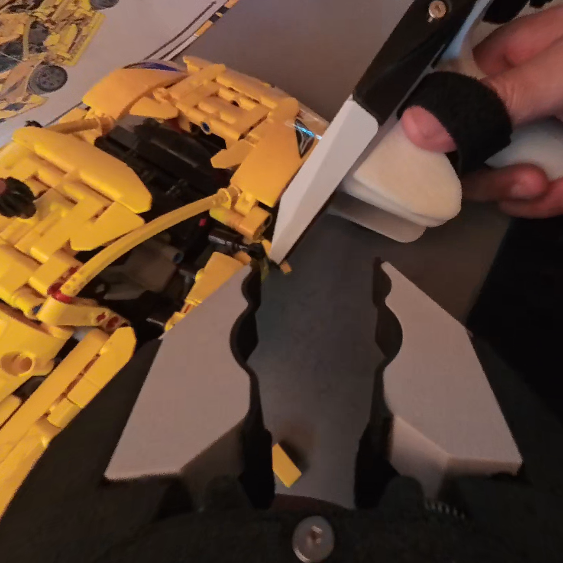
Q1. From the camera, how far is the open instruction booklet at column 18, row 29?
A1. Roughly 0.287 meters

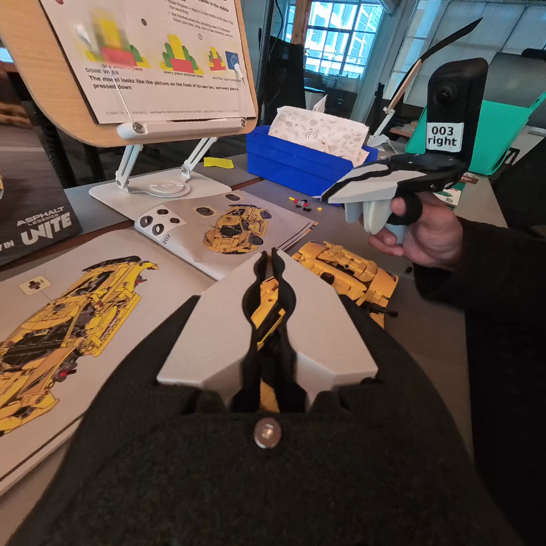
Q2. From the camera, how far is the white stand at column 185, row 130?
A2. Roughly 0.317 meters

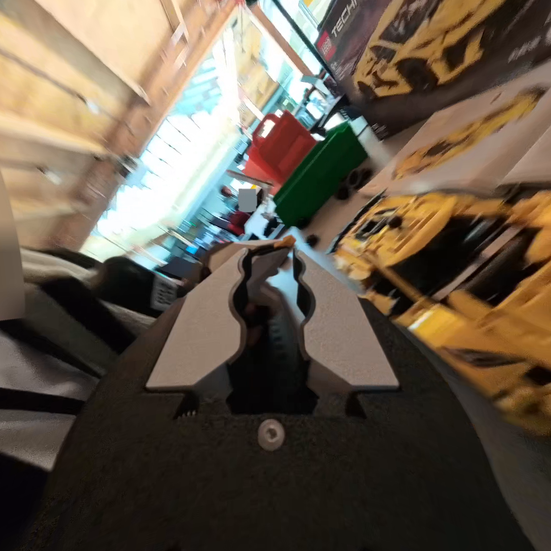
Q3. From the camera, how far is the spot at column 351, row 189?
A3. Roughly 0.545 meters

